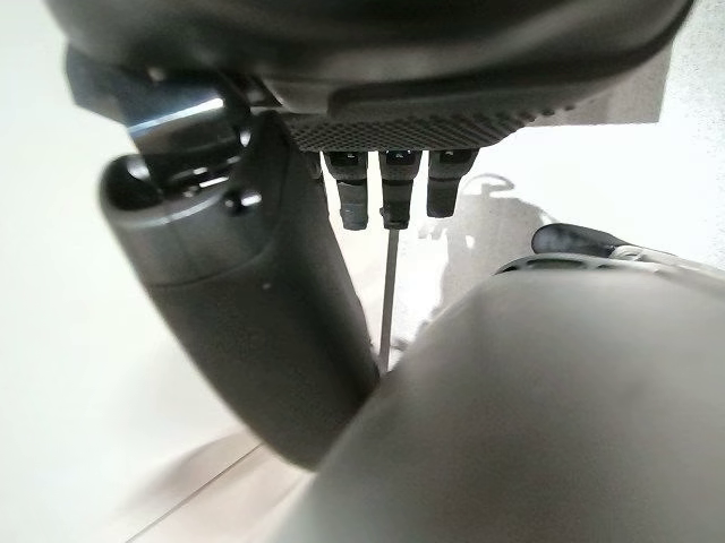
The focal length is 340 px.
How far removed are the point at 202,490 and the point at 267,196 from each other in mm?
369

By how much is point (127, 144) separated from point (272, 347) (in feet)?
0.810

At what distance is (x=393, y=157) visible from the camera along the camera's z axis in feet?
0.461

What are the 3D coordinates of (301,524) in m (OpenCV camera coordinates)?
(-0.011, 0.045, 0.064)

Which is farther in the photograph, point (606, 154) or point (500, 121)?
point (606, 154)

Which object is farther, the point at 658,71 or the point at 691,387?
the point at 658,71

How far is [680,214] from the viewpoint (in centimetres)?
53.1

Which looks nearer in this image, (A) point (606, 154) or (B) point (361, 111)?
(B) point (361, 111)

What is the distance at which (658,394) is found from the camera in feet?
0.249

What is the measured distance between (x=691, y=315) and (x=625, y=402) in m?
0.058

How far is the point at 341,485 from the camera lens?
6.9cm

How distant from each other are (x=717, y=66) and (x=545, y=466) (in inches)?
29.00

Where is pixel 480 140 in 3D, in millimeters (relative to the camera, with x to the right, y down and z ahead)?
(29, -35, 85)

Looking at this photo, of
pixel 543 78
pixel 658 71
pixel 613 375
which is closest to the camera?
pixel 543 78

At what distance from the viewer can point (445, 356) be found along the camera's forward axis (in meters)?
0.093

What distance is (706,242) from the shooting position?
0.523 meters

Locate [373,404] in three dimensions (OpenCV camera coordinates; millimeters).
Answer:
(3, 29, 82)

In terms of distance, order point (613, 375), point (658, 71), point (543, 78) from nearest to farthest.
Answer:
point (543, 78) < point (613, 375) < point (658, 71)

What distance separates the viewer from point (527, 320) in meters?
0.103

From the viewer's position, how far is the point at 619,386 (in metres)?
0.079

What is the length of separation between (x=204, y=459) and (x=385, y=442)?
1.050 ft

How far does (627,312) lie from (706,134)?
632 millimetres

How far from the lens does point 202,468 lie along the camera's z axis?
32.1 centimetres
